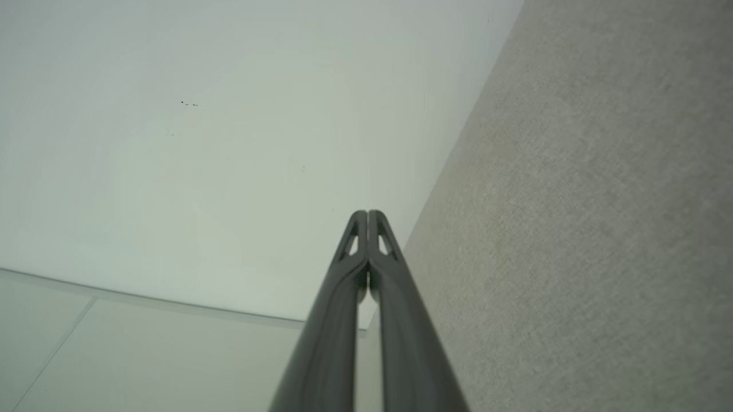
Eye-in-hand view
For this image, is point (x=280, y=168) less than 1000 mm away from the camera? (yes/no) Yes.
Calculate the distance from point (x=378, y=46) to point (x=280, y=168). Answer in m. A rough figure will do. 0.34 m.
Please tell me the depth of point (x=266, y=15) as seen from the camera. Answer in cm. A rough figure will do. 50 cm.
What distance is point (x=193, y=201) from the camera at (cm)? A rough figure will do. 73 cm.
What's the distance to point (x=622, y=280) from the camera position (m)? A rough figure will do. 0.14 m.
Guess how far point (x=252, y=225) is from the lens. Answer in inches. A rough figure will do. 30 in.
